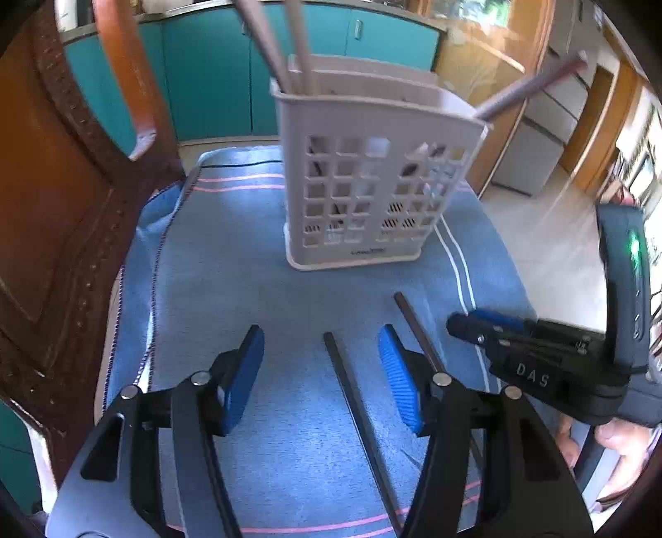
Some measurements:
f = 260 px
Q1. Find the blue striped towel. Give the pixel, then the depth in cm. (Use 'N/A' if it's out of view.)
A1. 232,257, 22.3cm

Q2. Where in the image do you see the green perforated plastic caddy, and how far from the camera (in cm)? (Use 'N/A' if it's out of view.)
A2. N/A

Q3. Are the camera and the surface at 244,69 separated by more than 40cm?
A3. yes

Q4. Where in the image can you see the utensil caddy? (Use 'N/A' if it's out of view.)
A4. 372,166

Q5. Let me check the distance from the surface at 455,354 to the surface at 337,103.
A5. approx. 20.4cm

